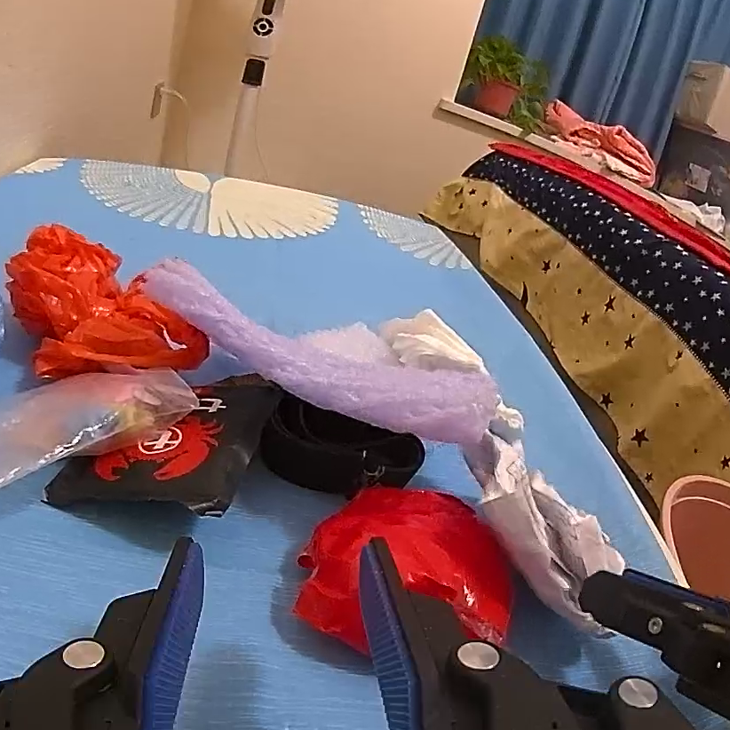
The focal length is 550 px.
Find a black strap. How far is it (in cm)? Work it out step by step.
Location: (337, 449)
Endpoints: (263, 430), (411, 479)
Size in the image = sqrt((411 - 263)^2 + (479 - 430)^2) = 156 px
Actual size: about 6.3 cm
Depth = focal length * actual size / size in the image = 550 * 6.3 / 156 = 22.2 cm
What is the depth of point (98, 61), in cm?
62.2
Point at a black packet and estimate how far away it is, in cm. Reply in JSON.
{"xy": [178, 458], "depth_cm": 19.4}
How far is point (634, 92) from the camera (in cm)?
177.7
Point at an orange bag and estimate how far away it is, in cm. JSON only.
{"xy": [80, 307], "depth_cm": 23.2}
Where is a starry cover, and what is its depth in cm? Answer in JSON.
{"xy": [684, 316], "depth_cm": 47.3}
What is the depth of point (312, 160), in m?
1.462
